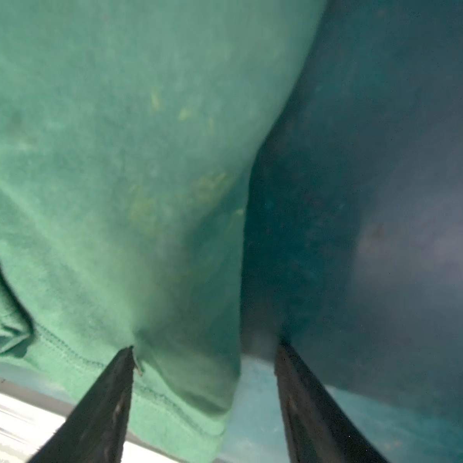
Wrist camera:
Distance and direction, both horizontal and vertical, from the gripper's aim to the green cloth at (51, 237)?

left by 4.7 cm and up by 4.5 cm

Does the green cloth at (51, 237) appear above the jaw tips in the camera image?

yes

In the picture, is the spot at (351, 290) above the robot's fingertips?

yes

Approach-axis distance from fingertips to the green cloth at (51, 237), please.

1.2 cm

